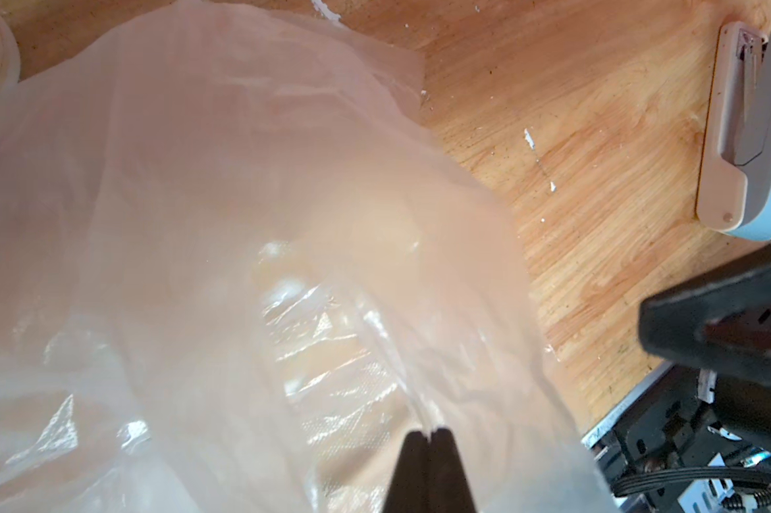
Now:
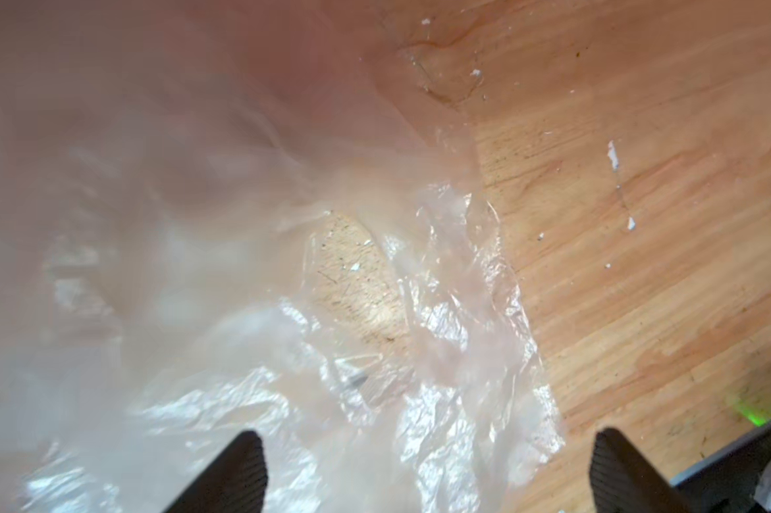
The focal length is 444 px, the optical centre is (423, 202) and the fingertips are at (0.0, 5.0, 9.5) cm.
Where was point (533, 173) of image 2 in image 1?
[475, 157]
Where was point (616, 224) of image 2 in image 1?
[542, 188]
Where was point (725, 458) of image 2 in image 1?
[668, 369]
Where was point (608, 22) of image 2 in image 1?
[506, 49]
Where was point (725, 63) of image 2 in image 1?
[591, 67]
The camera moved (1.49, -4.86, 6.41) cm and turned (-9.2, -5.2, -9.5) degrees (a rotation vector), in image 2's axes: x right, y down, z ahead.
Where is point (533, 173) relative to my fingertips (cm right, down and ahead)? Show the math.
In image 1: (475, 157)
Lens distortion: small
With the camera's turn undone = (475, 157) rotated by (9.2, 5.2, 9.5) degrees = (532, 95)
Disparity in y = 95 - 173 = -78 px
Pixels from centre = 95 - 202 = -107 px
Depth = (focal length · move down - pixels from centre · move ahead) / disparity = (444 · (-4.86) - (-107) · 6.41) / (-78) = (-2157.84 - (-685.87)) / (-78) = -1471.97 / (-78) = 18.9 cm
Right of the camera = (x - centre x) · depth / focal length = (533 - 423) · 18.9 / 444 = 4.7 cm
Down from the camera = (y - centre y) · depth / focal length = (173 - 202) · 18.9 / 444 = -1.2 cm
From the fingertips = (right, down, depth) - fingertips = (4.7, -1.2, 18.9) - (0.0, 5.0, 9.5) = (4.7, -6.2, 9.4) cm
Is that point where the fingertips would close? no
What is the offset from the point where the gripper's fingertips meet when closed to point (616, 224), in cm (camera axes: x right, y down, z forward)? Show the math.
In image 1: (542, 188)
Lens distortion: small
With the camera's turn undone = (542, 188) rotated by (9.2, 5.2, 9.5) degrees = (595, 139)
Disparity in y = 139 - 224 = -85 px
Pixels from centre = 139 - 202 = -63 px
Depth = (focal length · move down - pixels from centre · move ahead) / disparity = (444 · (-4.86) - (-63) · 6.41) / (-85) = (-2157.84 - (-403.83)) / (-85) = -1754.01 / (-85) = 20.6 cm
Right of the camera = (x - centre x) · depth / focal length = (616 - 423) · 20.6 / 444 = 9.0 cm
Down from the camera = (y - centre y) · depth / focal length = (224 - 202) · 20.6 / 444 = 1.0 cm
From the fingertips = (right, down, depth) - fingertips = (9.0, 1.0, 20.6) - (0.0, 5.0, 9.5) = (9.0, -4.0, 11.1) cm
Is that point where the fingertips would close? no
